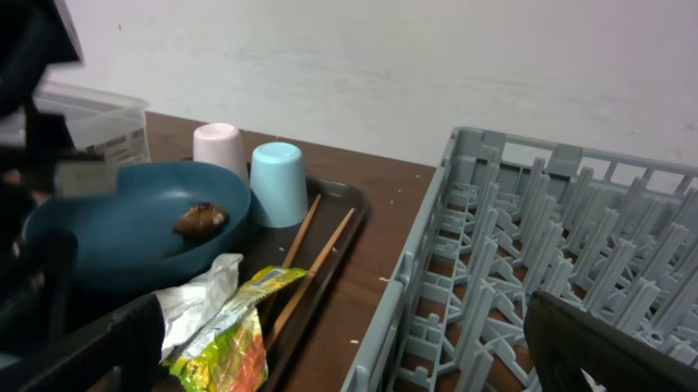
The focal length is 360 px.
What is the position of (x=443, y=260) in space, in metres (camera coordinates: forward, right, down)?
(0.384, 0.106, 0.072)

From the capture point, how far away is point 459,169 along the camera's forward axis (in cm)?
50.4

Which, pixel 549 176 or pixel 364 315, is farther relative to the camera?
pixel 549 176

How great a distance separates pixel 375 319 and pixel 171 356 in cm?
14.3

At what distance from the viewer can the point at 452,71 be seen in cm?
54.1

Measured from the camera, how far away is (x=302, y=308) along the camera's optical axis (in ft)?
1.04

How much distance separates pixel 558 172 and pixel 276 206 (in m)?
0.37

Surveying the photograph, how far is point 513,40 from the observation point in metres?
0.50

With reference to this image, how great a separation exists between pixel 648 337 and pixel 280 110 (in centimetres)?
59.6

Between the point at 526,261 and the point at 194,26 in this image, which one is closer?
the point at 526,261

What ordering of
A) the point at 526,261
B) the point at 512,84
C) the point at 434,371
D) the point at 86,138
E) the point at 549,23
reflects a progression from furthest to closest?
1. the point at 512,84
2. the point at 549,23
3. the point at 86,138
4. the point at 526,261
5. the point at 434,371

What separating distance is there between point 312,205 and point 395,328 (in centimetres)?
27.0

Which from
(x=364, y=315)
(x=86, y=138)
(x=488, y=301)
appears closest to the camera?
(x=488, y=301)

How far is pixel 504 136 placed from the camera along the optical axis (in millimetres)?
482

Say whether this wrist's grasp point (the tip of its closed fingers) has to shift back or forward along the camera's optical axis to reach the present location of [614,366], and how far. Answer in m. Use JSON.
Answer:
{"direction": "back", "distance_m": 0.029}

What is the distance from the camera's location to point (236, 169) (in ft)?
1.51

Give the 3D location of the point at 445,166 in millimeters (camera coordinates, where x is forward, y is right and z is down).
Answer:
(389, 110, -31)

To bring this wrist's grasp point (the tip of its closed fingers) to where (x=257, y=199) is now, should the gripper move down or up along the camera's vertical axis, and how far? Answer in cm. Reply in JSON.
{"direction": "up", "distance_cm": 2.9}

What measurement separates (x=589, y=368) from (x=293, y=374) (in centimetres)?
23.5

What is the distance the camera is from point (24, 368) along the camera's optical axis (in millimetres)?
58

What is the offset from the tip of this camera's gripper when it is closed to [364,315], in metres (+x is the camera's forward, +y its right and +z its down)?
(0.223, 0.017, 0.074)

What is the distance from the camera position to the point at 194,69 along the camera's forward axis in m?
0.68

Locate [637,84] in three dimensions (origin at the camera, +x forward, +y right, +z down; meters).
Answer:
(0.476, 0.396, -0.150)

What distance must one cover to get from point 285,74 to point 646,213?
0.56 metres

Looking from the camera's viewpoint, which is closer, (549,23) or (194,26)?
(549,23)

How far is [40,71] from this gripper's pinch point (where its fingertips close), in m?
0.18

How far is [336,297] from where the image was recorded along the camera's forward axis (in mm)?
334
